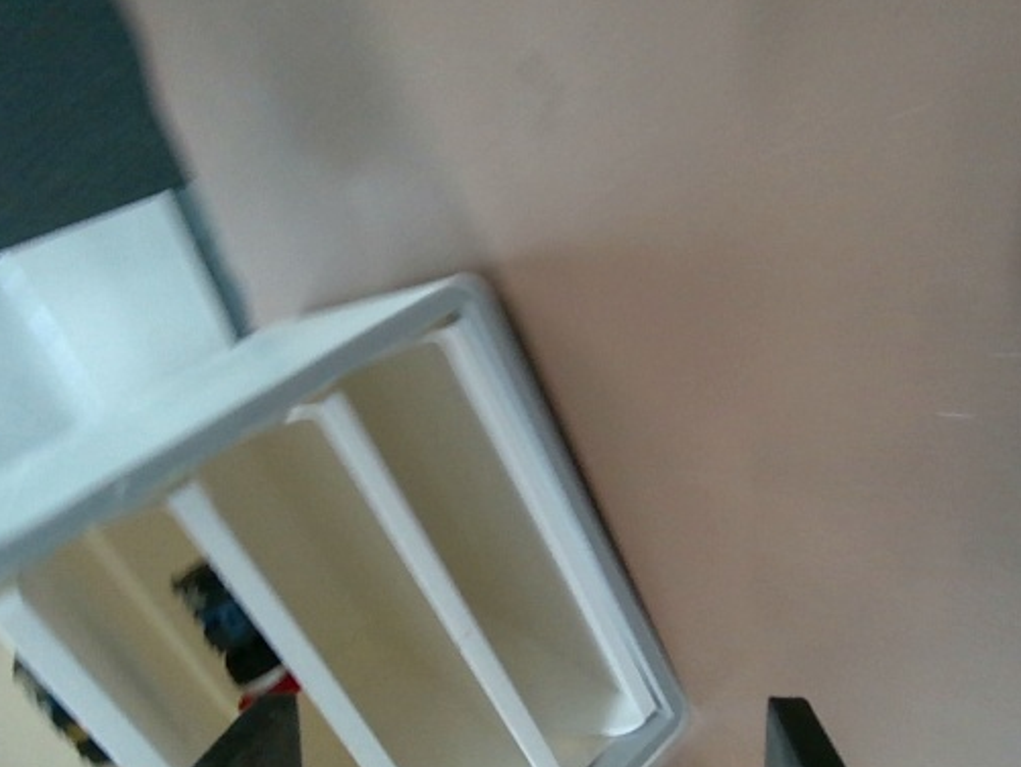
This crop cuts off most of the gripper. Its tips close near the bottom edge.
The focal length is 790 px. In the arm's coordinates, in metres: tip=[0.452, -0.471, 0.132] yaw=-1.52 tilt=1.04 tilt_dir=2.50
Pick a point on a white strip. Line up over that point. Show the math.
White strip: pixel (335, 417)
Going straight down, the gripper lands at: (889, 417)
Offset right in the image ≈ -0.185 m
Offset up in the image ≈ -0.067 m
Image right, in the arm's axes = (cos(yaw), sin(yaw)) = (cos(-1.52), sin(-1.52)) = (0.051, -0.999)
Image up, in the arm's axes = (-sin(yaw), cos(yaw)) = (0.999, 0.051)
Move = offset right × image right + offset up × image up = -0.185 × (0.051, -0.999) + (-0.067) × (0.999, 0.051) = (-0.076, 0.181) m
Goal = tip + move = (0.452, -0.471) + (-0.076, 0.181) = (0.376, -0.290) m
Length of the move = √((-0.076)² + 0.181²) = 0.196 m
Lined up before the move (within 0.02 m)? 0.196 ≥ 0.02, so no
